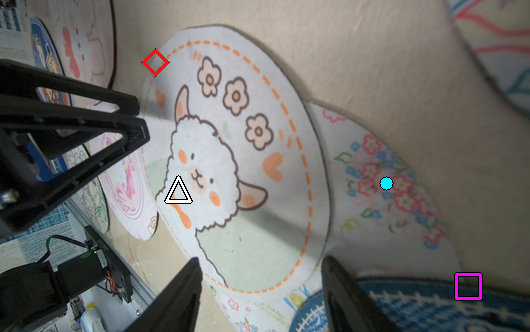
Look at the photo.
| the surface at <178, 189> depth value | 16.6 cm |
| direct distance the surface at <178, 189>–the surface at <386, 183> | 15.4 cm |
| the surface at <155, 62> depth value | 14.3 cm |
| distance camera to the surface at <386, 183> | 7.5 cm |
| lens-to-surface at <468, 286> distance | 6.7 cm |
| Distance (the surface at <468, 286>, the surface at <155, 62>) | 20.9 cm |
